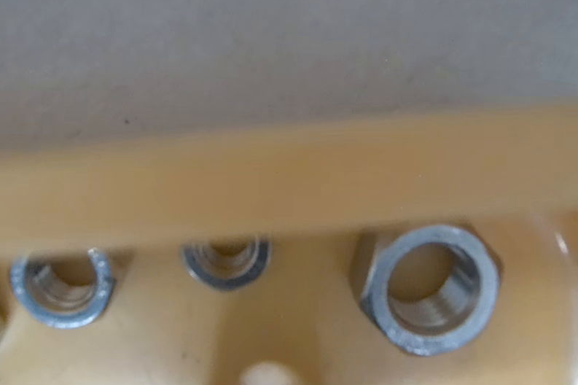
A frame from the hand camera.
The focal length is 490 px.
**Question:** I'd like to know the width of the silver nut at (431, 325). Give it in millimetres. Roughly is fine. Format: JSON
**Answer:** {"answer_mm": 26}

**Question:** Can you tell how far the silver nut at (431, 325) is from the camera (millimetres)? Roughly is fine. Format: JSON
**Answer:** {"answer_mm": 93}

